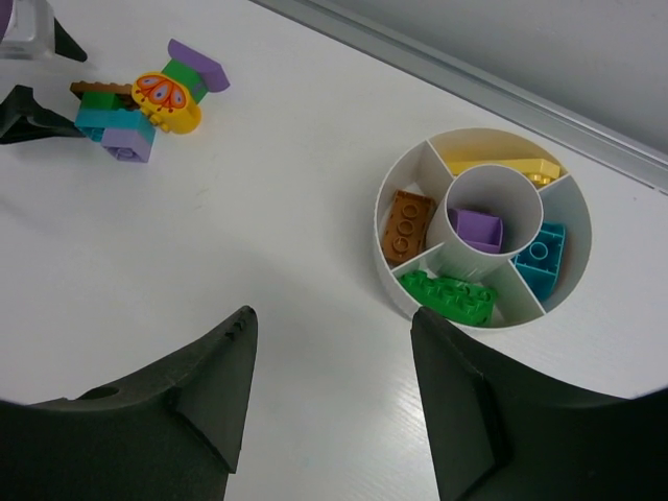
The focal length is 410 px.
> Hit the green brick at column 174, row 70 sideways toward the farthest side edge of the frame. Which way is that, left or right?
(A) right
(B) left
A
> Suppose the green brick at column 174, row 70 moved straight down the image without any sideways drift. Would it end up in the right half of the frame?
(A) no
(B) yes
A
